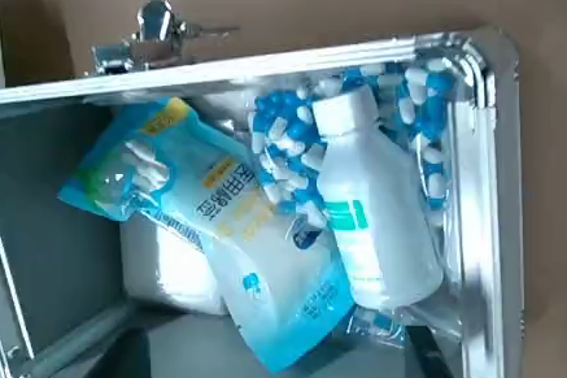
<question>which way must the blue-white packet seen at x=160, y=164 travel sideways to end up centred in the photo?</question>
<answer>Right</answer>
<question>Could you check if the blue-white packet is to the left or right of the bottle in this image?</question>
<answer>Left</answer>
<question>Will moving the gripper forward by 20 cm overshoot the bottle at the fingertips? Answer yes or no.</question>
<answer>Yes</answer>
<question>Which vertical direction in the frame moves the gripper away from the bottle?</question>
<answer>Down</answer>
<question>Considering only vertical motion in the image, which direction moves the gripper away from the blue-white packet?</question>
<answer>Down</answer>
